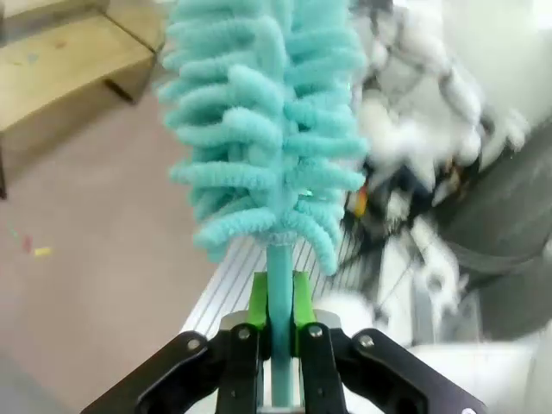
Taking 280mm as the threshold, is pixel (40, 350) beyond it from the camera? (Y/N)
Y
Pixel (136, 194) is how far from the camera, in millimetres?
617mm
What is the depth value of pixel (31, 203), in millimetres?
455mm
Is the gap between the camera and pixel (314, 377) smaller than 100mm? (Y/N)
Y
